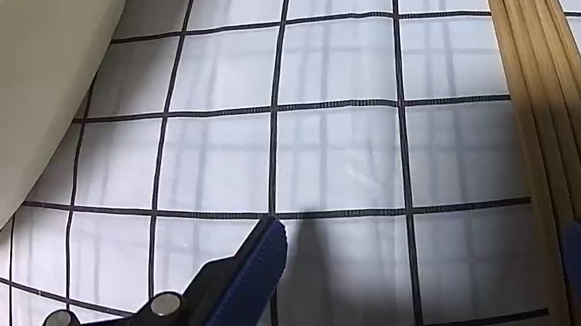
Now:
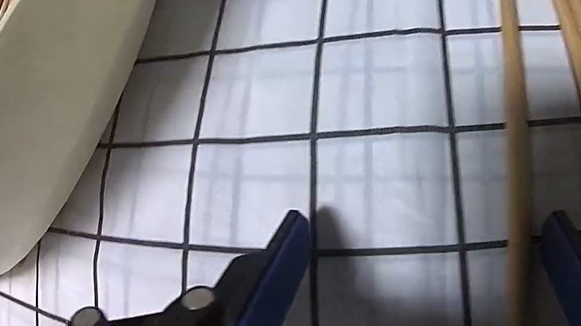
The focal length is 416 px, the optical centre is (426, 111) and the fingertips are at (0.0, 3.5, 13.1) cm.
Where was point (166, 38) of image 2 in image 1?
[139, 20]
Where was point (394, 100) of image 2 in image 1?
[349, 77]
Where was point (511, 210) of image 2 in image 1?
[456, 178]
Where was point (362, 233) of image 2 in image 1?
[316, 197]
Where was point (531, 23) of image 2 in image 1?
[478, 9]
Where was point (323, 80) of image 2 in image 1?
[284, 58]
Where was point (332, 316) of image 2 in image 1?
[288, 279]
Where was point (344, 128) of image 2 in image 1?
[302, 101]
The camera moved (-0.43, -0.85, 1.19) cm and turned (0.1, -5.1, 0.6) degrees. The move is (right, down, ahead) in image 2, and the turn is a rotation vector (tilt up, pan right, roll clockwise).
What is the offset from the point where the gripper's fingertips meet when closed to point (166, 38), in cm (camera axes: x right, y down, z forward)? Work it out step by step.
Same point in image 1: (139, 20)
Lens distortion: too large to triangulate
Estimated depth ≈ 15.7 cm
Right of the camera ≈ -11.6 cm
Down from the camera ≈ -3.3 cm
From the fingertips = (right, down, depth) - fingertips = (-11.6, -3.3, 15.7) - (0.0, 3.5, 13.1) = (-11.6, -6.8, 2.6) cm
Would the fingertips close on that exact spot? no
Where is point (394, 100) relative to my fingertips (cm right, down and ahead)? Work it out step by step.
Same point in image 1: (349, 77)
Lens distortion: small
With the camera's turn undone = (349, 77) rotated by (-0.1, 5.1, -0.6) degrees = (386, 79)
Parallax in y = 79 - 100 = -21 px
Pixels from centre = 79 - 111 = -32 px
Depth = (focal length × move down - pixels from centre × move ahead) / parallax = (416 × (-0.85) - (-32) × 1.19) / (-21) = (-353.6 - (-38.08)) / (-21) = -315.52 / (-21) = 15.0 cm
Right of the camera = (x - centre x) × depth / focal length = (394 - 426) × 15.0 / 416 = -1.2 cm
Down from the camera = (y - centre y) × depth / focal length = (100 - 111) × 15.0 / 416 = -0.4 cm
From the fingertips = (right, down, depth) - fingertips = (-1.2, -0.4, 15.0) - (0.0, 3.5, 13.1) = (-1.2, -3.9, 1.9) cm
Would the fingertips close on that exact spot? no
